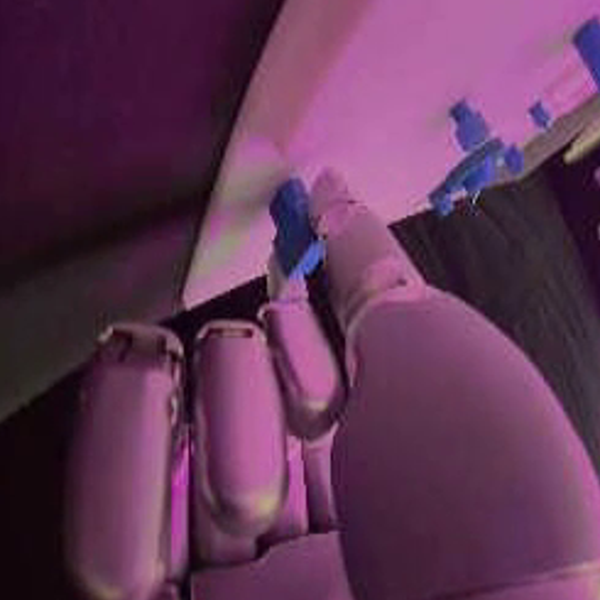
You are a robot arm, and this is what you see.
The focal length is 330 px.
(1) the camera and the surface at column 79, row 309 more than 0.3 m apart?
Solution: No.
(2) what depth is the surface at column 157, row 47 at
Roughly is fine.
Solution: 0.06 m.
(3) Range to the surface at column 148, row 106? Roughly is fine.
Solution: 0.07 m.
(4) What distance is there between the surface at column 562, row 96 and the surface at column 493, row 219? Roughly is fine.
Solution: 1.18 m.
